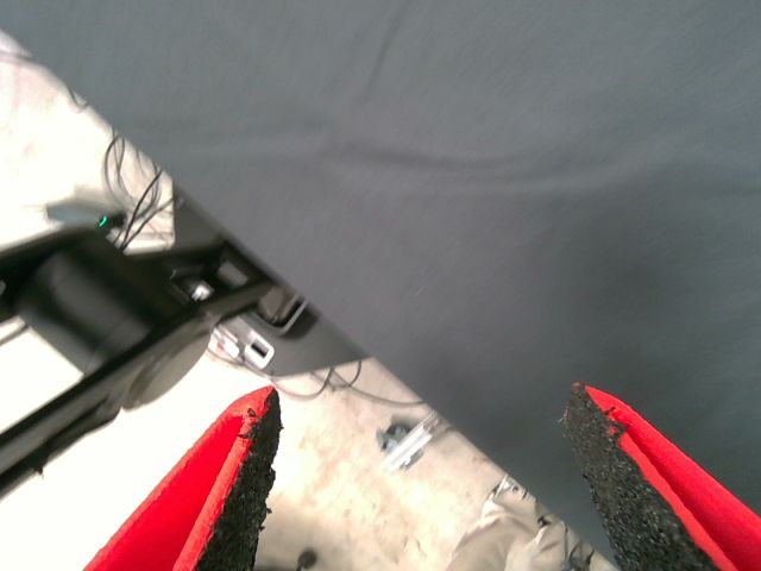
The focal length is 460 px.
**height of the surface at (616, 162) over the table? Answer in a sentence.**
Its height is 0.0 in.

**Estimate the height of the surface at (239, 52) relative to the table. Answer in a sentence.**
It's 0.0 in up.

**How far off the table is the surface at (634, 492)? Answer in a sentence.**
It's 3.7 in up.

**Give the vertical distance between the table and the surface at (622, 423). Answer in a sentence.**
It's 3.3 in up.

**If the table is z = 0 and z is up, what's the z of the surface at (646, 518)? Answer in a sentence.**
Its height is 3.8 in.

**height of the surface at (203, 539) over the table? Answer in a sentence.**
It's 4.9 in up.

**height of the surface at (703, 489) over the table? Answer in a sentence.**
Its height is 3.8 in.

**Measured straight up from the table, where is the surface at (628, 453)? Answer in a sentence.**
Its height is 3.5 in.

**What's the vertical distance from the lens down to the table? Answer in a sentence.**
It's 6.3 in up.

